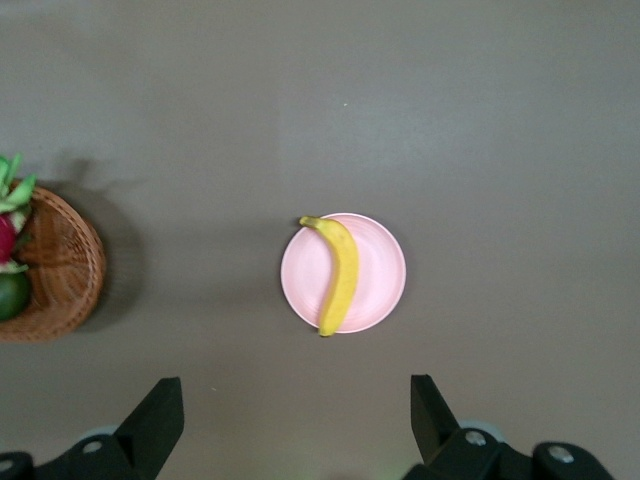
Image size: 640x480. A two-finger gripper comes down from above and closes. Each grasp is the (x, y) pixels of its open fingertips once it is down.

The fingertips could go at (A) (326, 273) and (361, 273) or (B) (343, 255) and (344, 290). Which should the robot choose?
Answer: A

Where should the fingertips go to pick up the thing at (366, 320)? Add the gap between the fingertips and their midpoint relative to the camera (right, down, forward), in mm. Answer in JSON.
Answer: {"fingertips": [[324, 277], [365, 268]], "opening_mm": 68, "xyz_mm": [36, 51, 627]}

